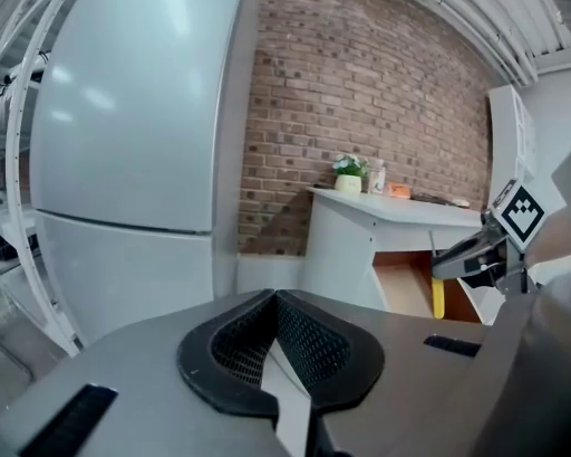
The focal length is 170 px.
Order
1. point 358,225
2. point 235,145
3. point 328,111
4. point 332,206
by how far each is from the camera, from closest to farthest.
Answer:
point 358,225, point 235,145, point 332,206, point 328,111

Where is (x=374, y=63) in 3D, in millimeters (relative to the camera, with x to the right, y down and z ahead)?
(542, -926, 650)

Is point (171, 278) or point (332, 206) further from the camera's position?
point (332, 206)

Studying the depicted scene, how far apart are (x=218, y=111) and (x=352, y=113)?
0.842 meters

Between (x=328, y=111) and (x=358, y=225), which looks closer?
(x=358, y=225)

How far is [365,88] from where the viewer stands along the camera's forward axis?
70.1 cm

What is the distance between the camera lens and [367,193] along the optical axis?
31.29 inches

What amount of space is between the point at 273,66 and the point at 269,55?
0.074 m

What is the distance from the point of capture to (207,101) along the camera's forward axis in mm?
173

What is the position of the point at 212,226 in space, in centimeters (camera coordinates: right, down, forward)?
(-10.7, -0.2, 23.4)

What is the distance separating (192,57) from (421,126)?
1.248m

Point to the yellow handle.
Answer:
[437,301]

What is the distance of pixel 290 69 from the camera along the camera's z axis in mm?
633

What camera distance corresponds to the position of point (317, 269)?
685 millimetres

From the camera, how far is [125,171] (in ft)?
0.586

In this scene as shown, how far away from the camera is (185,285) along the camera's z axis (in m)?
0.250

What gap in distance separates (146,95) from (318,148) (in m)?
0.759

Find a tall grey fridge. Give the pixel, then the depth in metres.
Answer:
(144, 102), 0.153 metres

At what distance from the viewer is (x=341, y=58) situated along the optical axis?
0.632m
